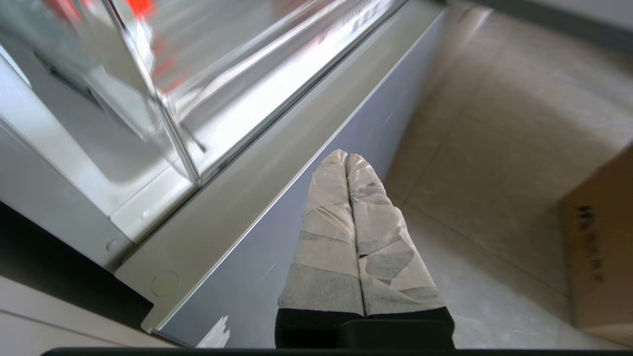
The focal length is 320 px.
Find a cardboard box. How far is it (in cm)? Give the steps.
Location: (596, 206)
Edges: (596, 172), (596, 335)
Size in pixels = 335 - 172 = 163 px
Physical size ≈ 50.1 cm
Distance from the camera = focal length × physical size / size in pixels = 320 × 50.1 / 163 = 98.4 cm
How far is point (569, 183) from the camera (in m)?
1.332
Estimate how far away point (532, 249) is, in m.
1.154
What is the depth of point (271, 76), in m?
0.369
